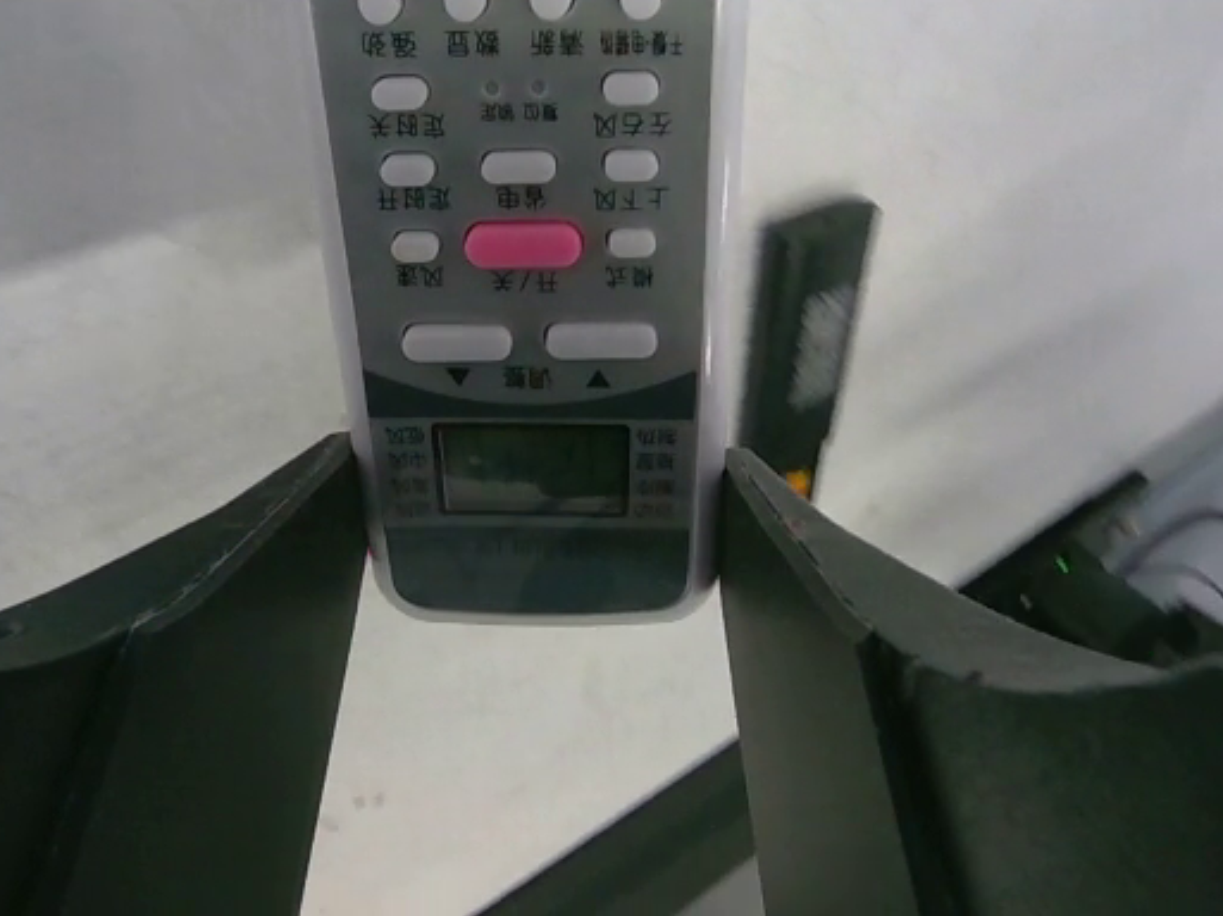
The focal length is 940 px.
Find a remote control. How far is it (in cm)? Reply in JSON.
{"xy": [516, 17], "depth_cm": 10.5}
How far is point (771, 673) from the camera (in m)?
0.102
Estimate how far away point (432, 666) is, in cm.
28.8
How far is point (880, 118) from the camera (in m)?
0.276
